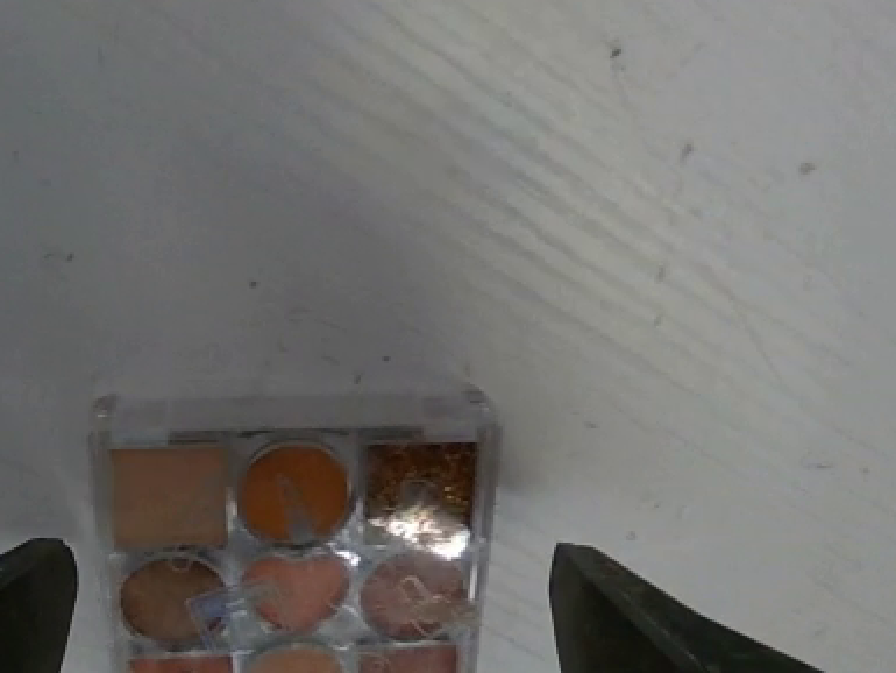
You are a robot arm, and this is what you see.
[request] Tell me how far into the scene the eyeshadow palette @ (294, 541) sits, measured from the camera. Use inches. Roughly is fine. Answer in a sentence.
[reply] The eyeshadow palette @ (294, 541) is at a depth of 6 inches.
